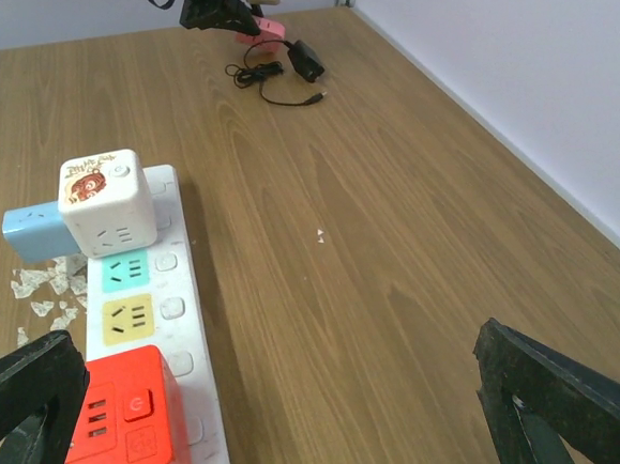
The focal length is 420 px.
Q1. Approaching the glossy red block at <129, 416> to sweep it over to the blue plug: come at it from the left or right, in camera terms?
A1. Right

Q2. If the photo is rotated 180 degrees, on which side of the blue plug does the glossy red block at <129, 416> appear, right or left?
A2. Left

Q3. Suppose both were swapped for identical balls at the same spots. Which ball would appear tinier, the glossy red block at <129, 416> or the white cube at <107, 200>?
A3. The white cube

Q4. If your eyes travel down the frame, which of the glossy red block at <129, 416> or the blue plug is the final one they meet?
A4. The glossy red block

